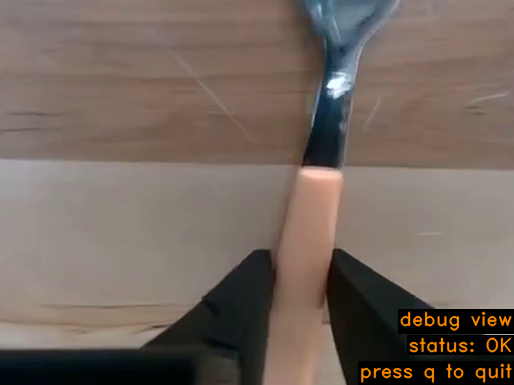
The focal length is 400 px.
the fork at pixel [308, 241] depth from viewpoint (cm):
10
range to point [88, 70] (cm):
8
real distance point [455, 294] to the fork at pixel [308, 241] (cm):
5
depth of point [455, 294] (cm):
12
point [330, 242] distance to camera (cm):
10
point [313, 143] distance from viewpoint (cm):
9
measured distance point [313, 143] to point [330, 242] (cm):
3
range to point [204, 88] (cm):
9
